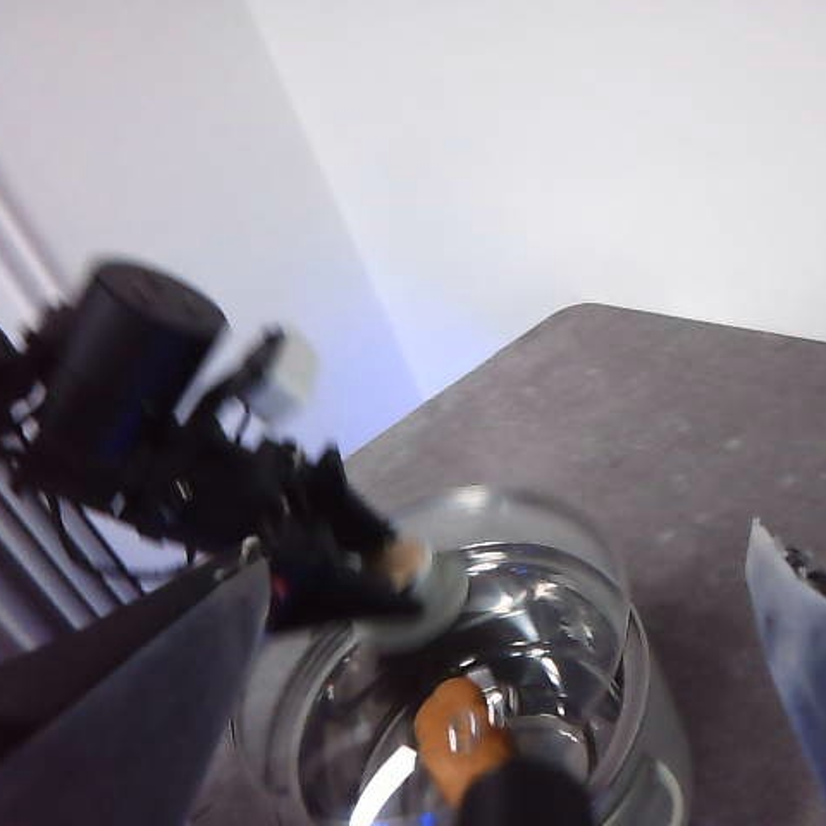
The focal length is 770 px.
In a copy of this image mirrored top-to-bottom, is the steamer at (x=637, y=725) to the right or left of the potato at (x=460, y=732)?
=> right
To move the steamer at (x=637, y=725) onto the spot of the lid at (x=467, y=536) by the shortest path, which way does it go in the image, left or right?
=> left
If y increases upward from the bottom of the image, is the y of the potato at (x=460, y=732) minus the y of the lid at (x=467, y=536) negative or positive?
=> negative
